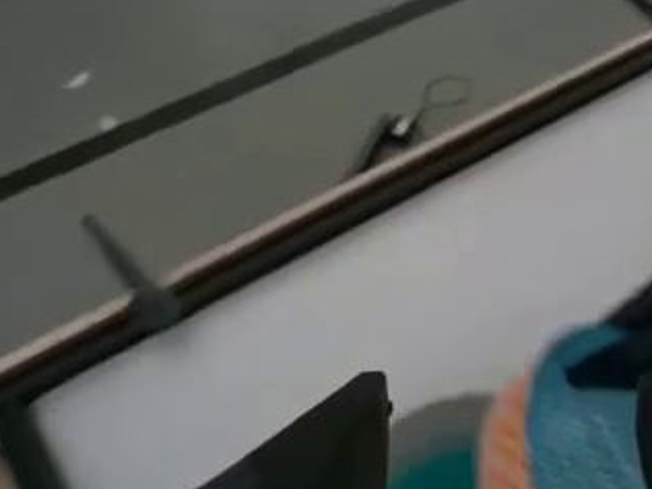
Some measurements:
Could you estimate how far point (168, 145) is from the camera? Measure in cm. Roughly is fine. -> Approximately 178 cm
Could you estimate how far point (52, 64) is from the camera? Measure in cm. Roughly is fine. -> Approximately 199 cm
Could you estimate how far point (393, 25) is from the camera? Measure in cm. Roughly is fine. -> Approximately 195 cm
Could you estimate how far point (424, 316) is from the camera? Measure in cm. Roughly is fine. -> Approximately 47 cm
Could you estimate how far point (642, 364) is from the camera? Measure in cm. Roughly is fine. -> Approximately 24 cm
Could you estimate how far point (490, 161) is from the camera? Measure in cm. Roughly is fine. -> Approximately 55 cm
